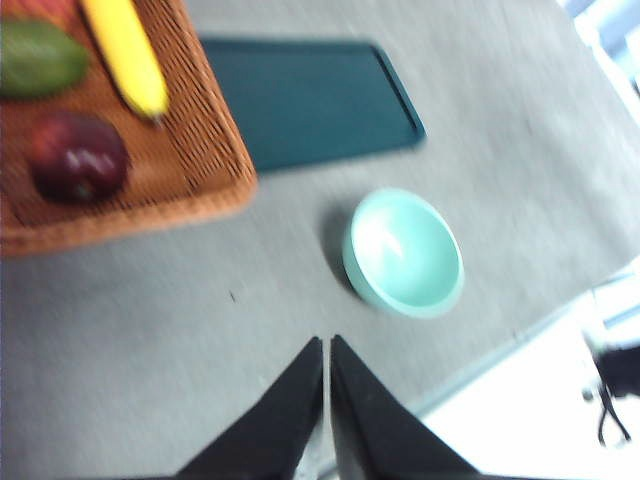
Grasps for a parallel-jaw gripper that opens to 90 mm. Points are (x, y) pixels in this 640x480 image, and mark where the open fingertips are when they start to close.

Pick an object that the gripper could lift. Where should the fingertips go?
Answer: [[359, 188], [379, 233]]

